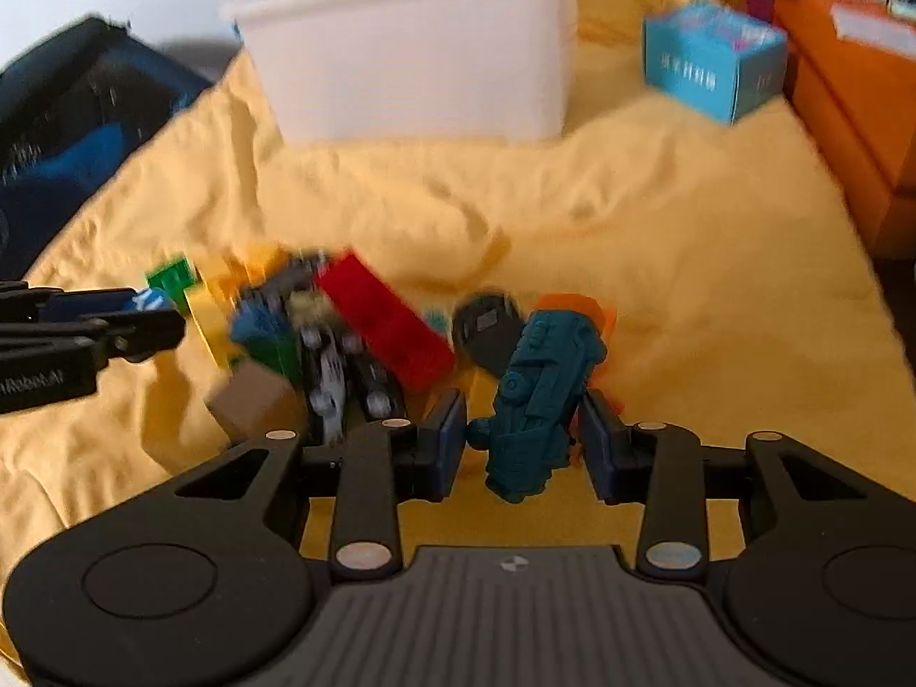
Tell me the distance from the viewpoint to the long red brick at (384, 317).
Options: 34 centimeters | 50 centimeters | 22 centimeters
22 centimeters
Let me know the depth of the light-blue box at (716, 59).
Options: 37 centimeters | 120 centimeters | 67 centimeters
37 centimeters
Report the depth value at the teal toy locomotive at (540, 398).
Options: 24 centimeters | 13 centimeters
13 centimeters
